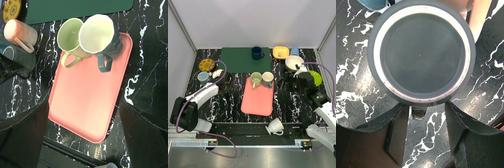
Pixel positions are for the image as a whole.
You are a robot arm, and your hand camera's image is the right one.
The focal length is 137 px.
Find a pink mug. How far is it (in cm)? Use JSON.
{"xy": [480, 17], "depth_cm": 11.3}
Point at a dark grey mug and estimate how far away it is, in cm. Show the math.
Location: (421, 52)
Endpoints: (382, 13), (459, 90)
Size in pixels = √((459 - 382)² + (90 - 13)²) = 109 px
Physical size ≈ 7.8 cm
Distance from the camera = focal length · physical size / size in pixels = 137 · 7.8 / 109 = 9.8 cm
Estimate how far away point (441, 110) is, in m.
0.21
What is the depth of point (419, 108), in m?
0.13
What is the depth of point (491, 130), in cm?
6.8
